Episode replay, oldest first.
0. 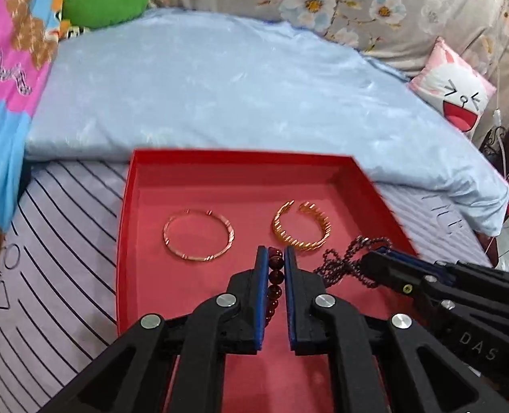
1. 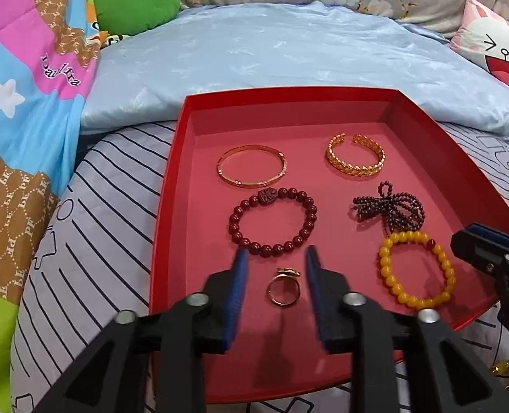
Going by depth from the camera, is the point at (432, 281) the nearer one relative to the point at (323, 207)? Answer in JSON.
{"estimate": true}

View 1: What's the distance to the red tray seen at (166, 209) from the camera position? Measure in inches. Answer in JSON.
{"estimate_in": 5.5}

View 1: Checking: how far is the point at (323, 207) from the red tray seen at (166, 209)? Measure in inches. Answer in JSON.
{"estimate_in": 4.6}

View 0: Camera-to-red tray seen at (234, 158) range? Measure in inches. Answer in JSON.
{"estimate_in": 9.2}

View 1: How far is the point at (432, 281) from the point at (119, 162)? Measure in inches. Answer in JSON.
{"estimate_in": 11.9}

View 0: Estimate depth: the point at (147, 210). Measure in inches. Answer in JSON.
{"estimate_in": 8.5}

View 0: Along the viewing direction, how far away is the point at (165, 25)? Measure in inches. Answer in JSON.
{"estimate_in": 21.5}

